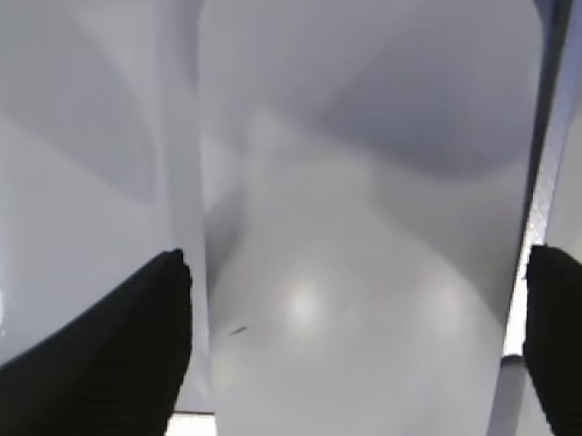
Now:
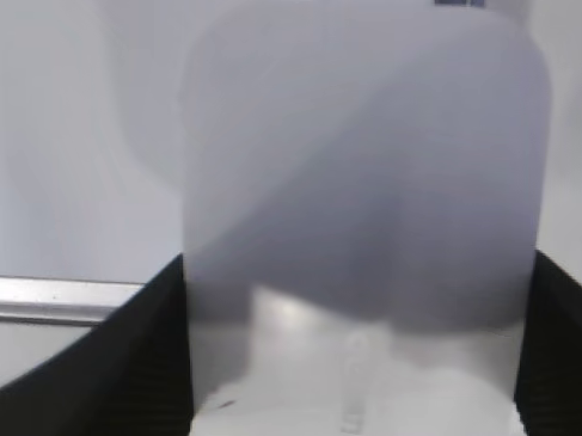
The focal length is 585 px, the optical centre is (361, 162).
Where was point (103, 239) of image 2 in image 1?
[26, 329]
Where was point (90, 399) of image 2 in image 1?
on the gripper
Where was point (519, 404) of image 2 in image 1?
on the gripper
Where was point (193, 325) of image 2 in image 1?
on the gripper
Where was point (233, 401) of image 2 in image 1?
moved
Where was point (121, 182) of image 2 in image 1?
[41, 256]
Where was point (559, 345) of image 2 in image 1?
on the gripper
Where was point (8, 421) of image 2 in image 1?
on the gripper
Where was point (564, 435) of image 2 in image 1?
on the gripper
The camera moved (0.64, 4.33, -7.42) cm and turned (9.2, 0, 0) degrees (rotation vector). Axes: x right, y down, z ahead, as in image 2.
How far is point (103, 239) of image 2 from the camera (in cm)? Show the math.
Match in image 1: (26, 329)
Lens distortion: small
With the camera's turn undone = (26, 329) rotated by (-9.2, 0, 0) degrees = (5, 436)
Shift in y = 436 - 239 = 197 px
Pixels from centre = 436 - 162 = 274 px
Depth = (focal length * move down - pixels from centre * move ahead) / shift = (585 * 4.33 - 274 * (-7.42)) / 197 = (2533.05 - (-2033.08)) / 197 = 4566.13 / 197 = 23.2 cm
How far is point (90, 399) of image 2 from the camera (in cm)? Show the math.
Match in image 1: it moves with the camera, so can't triangulate
Estimated depth ~ 7.0 cm
